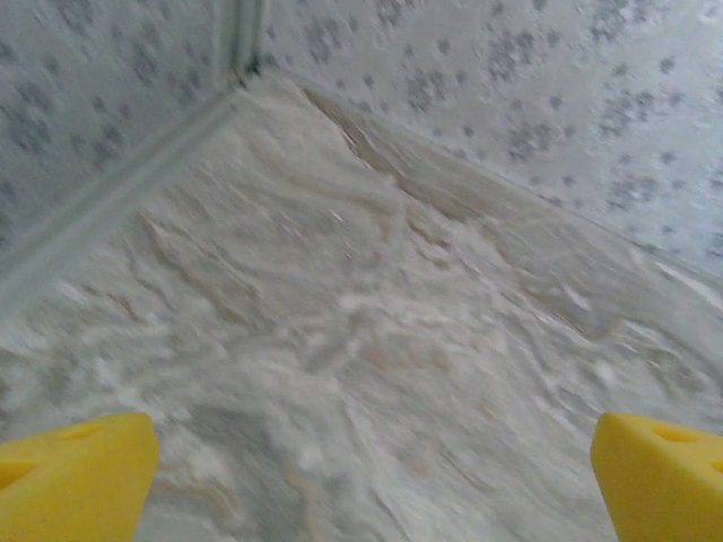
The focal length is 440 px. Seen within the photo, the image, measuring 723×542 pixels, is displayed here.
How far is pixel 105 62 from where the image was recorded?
328mm

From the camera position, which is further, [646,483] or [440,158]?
[440,158]

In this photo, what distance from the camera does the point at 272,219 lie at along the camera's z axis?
0.338 metres

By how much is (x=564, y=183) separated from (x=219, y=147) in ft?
1.125

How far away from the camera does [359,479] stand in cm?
24.6

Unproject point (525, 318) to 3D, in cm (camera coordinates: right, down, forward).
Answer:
(12.6, 3.8, 35.2)

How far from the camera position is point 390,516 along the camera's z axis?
0.785ft

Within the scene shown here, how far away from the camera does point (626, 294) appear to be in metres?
0.403

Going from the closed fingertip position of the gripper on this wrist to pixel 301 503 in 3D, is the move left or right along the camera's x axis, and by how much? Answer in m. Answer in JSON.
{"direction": "left", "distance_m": 0.036}

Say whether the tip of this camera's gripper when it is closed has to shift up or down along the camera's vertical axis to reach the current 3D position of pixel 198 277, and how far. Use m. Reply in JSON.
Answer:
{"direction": "up", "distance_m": 0.031}

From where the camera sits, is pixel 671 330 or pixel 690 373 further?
pixel 671 330

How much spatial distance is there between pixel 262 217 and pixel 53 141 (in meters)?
0.157

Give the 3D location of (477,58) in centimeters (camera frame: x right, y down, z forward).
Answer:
(10.2, -19.8, 40.9)

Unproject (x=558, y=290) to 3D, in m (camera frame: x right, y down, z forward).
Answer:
(0.165, 0.016, 0.381)

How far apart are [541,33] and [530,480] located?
354 mm

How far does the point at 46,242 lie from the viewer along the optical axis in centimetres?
27.8

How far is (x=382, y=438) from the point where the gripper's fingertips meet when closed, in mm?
182

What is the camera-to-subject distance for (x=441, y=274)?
35.3 centimetres

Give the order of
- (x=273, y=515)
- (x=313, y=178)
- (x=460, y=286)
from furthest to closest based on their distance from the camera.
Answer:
(x=313, y=178), (x=460, y=286), (x=273, y=515)

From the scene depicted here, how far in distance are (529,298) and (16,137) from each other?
38.8 cm

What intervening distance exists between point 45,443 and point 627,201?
1.658ft

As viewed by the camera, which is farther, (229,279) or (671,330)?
(671,330)

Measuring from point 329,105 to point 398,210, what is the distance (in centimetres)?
14.6

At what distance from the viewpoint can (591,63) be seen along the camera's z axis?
14.95 inches

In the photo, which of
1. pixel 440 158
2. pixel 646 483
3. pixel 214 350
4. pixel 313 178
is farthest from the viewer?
pixel 440 158

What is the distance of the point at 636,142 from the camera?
1.344 ft

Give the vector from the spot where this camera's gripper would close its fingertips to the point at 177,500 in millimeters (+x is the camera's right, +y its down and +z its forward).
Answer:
(-95, 78, 124)
